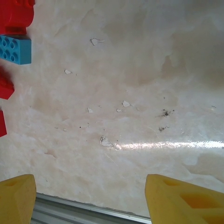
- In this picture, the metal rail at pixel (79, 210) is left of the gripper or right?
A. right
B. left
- B
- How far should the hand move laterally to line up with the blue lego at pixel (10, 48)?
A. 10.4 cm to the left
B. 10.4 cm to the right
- A
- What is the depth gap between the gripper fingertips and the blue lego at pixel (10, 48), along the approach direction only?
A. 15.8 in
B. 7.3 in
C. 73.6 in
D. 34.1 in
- B
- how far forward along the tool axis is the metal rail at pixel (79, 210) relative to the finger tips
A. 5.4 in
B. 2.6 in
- A
